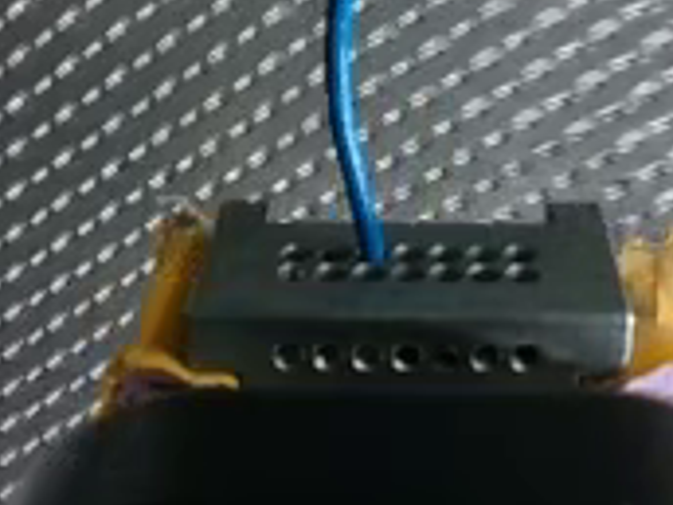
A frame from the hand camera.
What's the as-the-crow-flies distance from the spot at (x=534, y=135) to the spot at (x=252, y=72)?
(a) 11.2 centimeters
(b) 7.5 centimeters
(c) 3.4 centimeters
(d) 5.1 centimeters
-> (a) 11.2 centimeters
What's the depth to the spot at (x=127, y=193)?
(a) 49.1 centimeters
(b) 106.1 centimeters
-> (a) 49.1 centimeters
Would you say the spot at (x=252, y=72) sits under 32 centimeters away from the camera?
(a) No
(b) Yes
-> (a) No
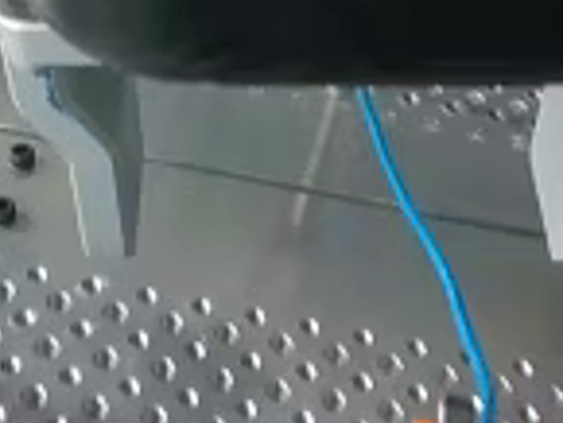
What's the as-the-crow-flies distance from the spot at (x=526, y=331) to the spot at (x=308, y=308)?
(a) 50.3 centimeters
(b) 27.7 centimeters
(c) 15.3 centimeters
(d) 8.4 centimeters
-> (d) 8.4 centimeters
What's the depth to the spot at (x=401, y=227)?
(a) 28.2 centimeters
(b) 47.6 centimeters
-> (b) 47.6 centimeters
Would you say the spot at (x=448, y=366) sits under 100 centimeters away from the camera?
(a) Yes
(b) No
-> (a) Yes
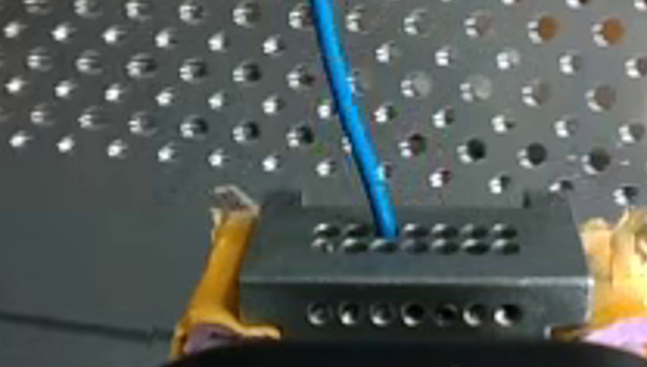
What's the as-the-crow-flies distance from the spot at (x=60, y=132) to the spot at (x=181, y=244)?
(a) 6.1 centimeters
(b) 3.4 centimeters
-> (a) 6.1 centimeters
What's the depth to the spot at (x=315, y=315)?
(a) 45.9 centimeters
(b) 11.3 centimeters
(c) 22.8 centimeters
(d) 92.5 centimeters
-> (b) 11.3 centimeters
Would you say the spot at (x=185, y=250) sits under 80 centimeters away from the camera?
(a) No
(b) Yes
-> (b) Yes
